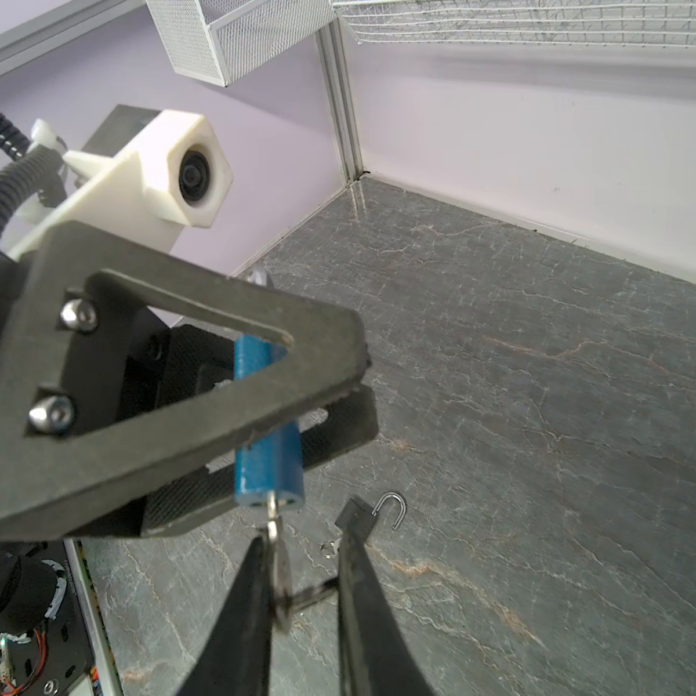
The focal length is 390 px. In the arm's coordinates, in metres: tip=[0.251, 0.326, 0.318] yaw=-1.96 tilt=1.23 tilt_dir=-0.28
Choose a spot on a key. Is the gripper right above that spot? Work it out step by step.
Key: pixel (276, 546)
Going straight down, the gripper lands at: (409, 673)
Gap right in the picture ~ -0.003 m
Gap up in the picture ~ 0.001 m
Picture right, in the arm's axes = (cos(yaw), sin(yaw)) = (cos(-1.96), sin(-1.96)) = (-0.379, -0.925)
Picture up, in the arm's axes = (-sin(yaw), cos(yaw)) = (0.925, -0.379)
Move = gap right * picture right + gap up * picture up = -0.003 * (-0.379, -0.925) + 0.001 * (0.925, -0.379) = (0.002, 0.002) m
Goal = tip + move = (0.251, 0.326) + (0.002, 0.002) = (0.253, 0.328) m
Length of the move = sqrt(0.002**2 + 0.002**2) = 0.003 m
Lined up (within 0.02 m)? 0.003 < 0.02, so yes
